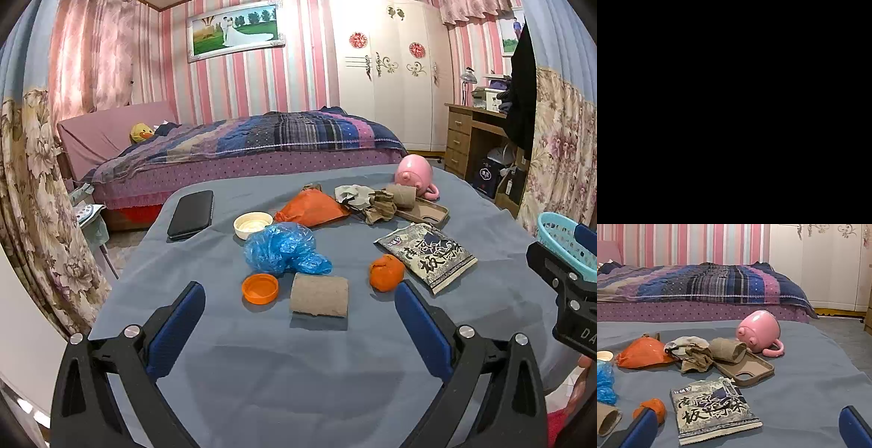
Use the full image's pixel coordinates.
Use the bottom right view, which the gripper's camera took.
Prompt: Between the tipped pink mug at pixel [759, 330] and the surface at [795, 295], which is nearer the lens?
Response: the tipped pink mug at pixel [759, 330]

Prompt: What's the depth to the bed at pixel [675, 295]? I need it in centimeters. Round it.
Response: 120 centimetres

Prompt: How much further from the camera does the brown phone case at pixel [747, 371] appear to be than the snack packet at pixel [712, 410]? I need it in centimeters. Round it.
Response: 12 centimetres

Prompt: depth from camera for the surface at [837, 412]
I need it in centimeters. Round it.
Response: 26 centimetres

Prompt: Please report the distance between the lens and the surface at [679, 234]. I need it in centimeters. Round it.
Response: 287 centimetres

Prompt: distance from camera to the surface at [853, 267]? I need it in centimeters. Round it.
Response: 239 centimetres

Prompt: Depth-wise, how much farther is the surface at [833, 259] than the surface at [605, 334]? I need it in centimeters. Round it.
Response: 187 centimetres

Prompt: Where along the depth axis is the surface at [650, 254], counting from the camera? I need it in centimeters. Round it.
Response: 296 centimetres

